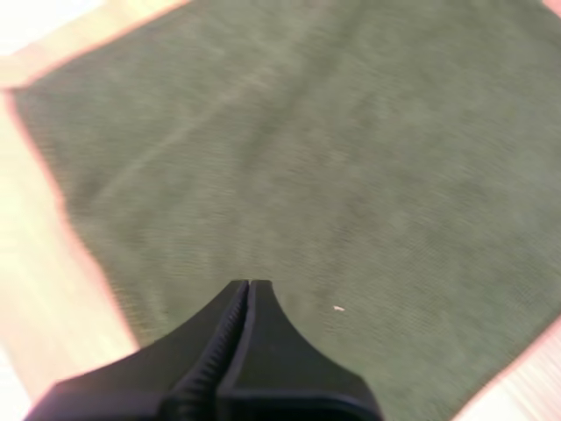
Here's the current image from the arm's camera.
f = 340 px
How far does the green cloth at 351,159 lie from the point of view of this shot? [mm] 236
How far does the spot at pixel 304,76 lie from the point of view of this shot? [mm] 253
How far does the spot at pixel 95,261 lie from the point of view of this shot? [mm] 211
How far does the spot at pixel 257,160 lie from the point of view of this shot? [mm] 233
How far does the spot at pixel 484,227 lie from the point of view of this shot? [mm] 226
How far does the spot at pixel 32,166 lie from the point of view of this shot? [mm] 228
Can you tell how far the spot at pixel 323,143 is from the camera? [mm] 238
